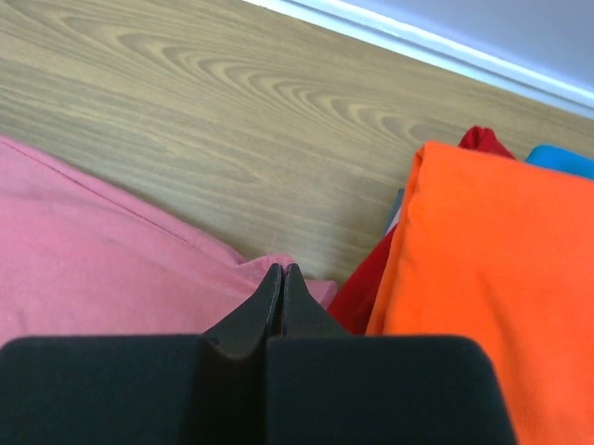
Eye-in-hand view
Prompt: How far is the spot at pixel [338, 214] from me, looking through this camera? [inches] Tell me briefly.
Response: The distance from the camera to the spot at pixel [338, 214] is 10.8 inches.

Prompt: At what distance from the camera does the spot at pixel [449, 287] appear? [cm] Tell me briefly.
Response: The camera is separated from the spot at pixel [449, 287] by 15.0 centimeters.

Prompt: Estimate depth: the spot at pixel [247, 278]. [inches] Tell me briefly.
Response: The spot at pixel [247, 278] appears at a camera distance of 10.1 inches.

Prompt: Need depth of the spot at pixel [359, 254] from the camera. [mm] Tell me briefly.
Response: The spot at pixel [359, 254] lies at roughly 270 millimeters from the camera.

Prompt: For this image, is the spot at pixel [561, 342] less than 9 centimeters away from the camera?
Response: No.

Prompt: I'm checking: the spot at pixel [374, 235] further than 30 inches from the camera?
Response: No.

